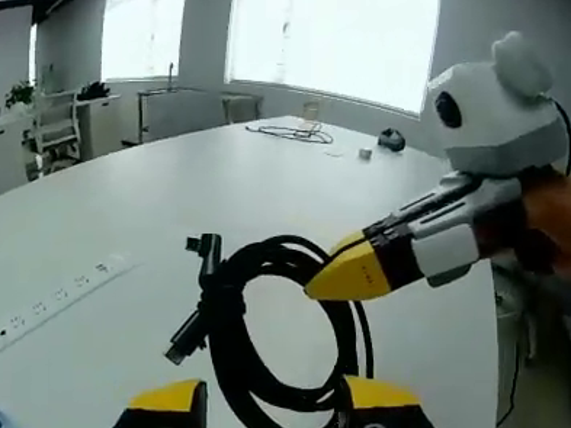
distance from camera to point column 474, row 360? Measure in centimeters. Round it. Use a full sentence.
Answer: The estimated depth of point column 474, row 360 from the camera is 34 centimeters.
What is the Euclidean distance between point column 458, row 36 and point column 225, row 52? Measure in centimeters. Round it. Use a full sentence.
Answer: Point column 458, row 36 and point column 225, row 52 are 196 centimeters apart.
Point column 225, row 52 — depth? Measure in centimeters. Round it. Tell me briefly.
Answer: The depth of point column 225, row 52 is 252 centimeters.
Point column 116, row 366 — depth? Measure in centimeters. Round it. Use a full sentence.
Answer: The distance between the lens and point column 116, row 366 is 27 centimeters.
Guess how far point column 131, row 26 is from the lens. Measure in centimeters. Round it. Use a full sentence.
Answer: Point column 131, row 26 appears at a camera distance of 301 centimeters.
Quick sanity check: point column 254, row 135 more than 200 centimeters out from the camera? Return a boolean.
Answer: False
